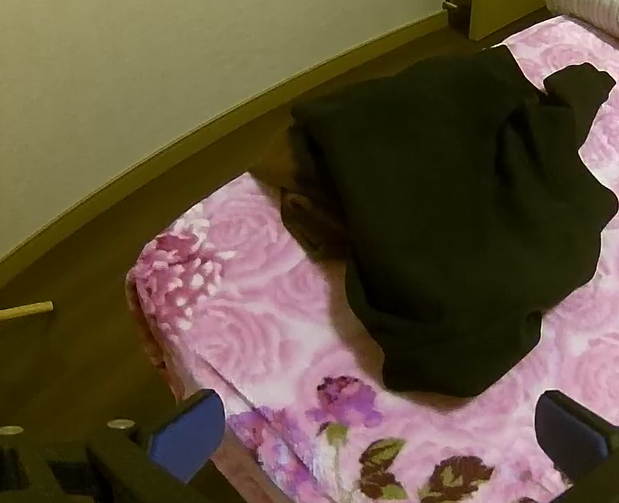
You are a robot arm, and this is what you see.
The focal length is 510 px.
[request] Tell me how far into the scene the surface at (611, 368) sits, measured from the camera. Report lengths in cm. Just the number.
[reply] 35.4
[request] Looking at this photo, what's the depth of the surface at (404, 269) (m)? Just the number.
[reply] 0.361
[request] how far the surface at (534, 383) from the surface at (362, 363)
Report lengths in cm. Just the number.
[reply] 13.4
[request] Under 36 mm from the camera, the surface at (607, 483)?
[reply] No.
